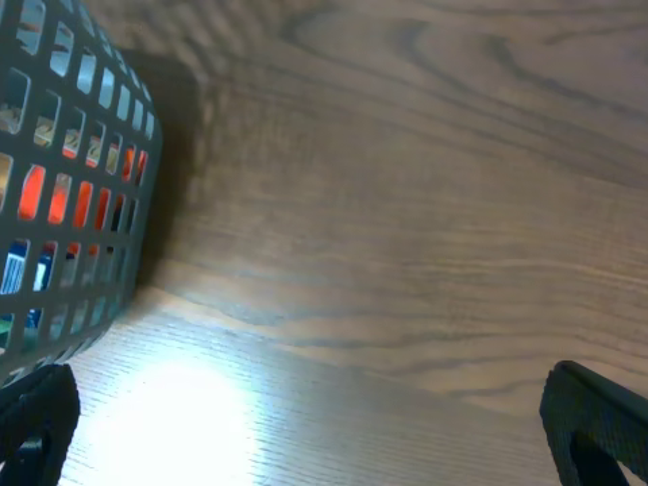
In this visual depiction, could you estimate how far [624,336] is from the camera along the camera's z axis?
0.33m

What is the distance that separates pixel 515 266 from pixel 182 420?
0.29 m

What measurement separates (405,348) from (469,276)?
7.6cm

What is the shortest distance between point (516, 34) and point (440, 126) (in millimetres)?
96

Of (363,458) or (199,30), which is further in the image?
(199,30)

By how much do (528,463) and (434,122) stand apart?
27.3 centimetres

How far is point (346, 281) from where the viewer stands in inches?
13.93

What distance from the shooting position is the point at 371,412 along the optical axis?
0.35 metres

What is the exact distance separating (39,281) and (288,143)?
21.2 cm

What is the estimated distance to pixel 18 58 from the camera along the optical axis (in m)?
0.18

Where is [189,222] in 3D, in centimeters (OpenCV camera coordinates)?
(-11.4, -1.8, 36.7)

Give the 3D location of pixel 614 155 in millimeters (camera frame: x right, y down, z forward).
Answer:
(225, -67, 342)

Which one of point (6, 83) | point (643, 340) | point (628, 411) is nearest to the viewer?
point (628, 411)

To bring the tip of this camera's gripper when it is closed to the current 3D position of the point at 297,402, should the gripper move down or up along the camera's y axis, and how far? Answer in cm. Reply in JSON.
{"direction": "down", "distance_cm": 9.4}

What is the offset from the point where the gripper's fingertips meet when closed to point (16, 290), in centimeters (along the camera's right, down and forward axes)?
(-14.4, -1.1, 10.9)

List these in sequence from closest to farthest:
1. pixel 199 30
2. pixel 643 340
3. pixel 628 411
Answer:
pixel 628 411 < pixel 643 340 < pixel 199 30

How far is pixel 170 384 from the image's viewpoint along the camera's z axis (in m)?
0.36

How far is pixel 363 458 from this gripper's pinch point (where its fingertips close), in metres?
0.28

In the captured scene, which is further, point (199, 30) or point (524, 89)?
point (199, 30)

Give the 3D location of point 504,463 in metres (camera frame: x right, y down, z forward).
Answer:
(0.137, 0.168, 0.335)

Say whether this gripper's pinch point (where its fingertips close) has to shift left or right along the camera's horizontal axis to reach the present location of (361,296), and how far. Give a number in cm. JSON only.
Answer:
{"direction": "right", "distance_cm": 3.2}

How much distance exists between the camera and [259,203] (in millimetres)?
364

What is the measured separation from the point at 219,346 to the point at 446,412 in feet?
0.61

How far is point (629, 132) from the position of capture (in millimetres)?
342

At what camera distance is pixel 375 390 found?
1.137 ft

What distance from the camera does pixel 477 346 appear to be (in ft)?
1.12
